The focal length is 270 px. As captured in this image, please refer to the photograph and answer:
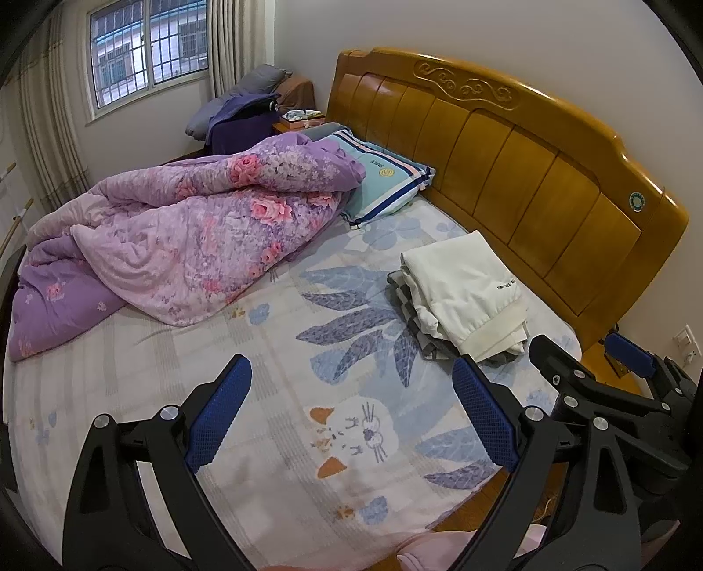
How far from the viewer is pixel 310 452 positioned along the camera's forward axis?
1.555 feet

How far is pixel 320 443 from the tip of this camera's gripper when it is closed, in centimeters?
47.5

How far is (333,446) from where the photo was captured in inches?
19.24

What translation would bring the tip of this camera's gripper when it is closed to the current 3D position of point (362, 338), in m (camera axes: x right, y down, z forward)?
(0.028, 0.106, 0.531)

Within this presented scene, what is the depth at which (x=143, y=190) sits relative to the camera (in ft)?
2.75

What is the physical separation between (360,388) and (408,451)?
0.18 meters

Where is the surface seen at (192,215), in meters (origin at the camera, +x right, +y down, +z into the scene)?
(-0.501, -0.209, 0.722)

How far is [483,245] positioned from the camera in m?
0.69

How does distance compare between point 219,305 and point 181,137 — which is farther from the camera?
point 181,137

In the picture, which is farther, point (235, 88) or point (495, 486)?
point (235, 88)

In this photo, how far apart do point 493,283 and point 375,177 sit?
62.5 centimetres

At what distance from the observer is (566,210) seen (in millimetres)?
590

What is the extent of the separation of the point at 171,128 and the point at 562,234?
3348 mm

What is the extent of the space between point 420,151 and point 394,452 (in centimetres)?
107.0

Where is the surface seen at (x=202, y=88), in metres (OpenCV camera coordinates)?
(-1.597, -2.075, 1.986)

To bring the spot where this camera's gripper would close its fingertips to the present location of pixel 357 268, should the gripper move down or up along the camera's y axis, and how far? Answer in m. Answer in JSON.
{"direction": "up", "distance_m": 0.078}

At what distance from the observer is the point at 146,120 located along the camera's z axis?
1.83 metres

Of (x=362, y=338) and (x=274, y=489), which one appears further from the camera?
(x=362, y=338)

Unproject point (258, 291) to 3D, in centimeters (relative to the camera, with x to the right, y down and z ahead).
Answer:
(-26.8, 2.7, 74.1)

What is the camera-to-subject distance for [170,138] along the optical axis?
2.13 m

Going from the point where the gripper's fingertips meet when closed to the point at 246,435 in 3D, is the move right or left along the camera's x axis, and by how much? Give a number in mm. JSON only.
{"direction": "left", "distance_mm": 226}

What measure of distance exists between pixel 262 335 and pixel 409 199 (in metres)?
0.75

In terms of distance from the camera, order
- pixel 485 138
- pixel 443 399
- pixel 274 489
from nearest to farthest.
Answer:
pixel 274 489, pixel 443 399, pixel 485 138

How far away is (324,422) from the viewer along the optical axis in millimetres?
520

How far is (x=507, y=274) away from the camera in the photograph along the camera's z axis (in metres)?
0.66

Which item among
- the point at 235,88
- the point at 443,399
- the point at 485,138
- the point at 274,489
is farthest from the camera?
the point at 235,88

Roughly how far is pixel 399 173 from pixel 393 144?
0.761 feet
